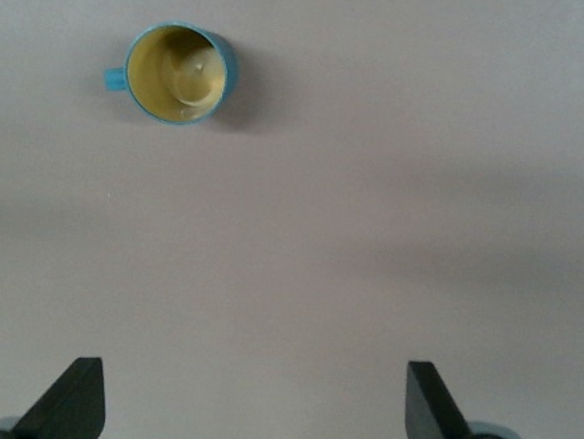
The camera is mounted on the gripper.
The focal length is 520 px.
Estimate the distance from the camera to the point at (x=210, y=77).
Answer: 50 cm
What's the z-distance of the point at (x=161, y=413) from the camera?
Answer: 62 cm
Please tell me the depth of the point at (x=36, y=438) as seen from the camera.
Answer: 12 cm
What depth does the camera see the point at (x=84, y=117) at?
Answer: 51 cm
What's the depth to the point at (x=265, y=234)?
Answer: 55 cm
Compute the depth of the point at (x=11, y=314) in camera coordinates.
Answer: 59 cm
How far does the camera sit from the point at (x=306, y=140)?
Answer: 51 cm
